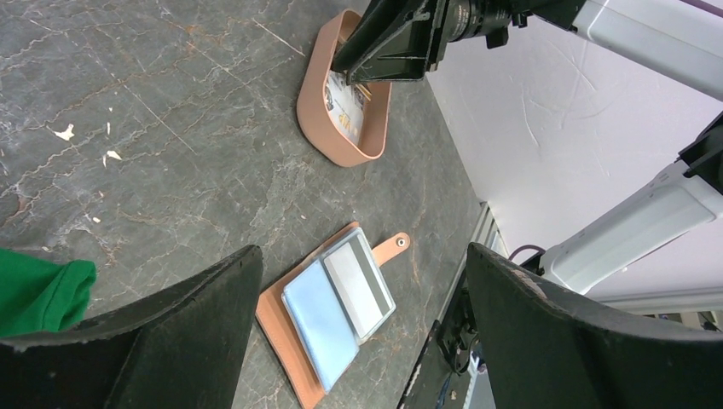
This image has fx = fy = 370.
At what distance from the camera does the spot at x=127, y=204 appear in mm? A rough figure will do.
225
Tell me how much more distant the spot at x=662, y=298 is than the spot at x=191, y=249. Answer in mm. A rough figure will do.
483
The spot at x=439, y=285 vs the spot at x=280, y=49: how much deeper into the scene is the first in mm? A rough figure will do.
155
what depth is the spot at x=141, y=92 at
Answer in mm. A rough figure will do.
248
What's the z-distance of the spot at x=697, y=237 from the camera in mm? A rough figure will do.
663
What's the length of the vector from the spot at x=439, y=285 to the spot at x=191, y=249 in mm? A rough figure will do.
368
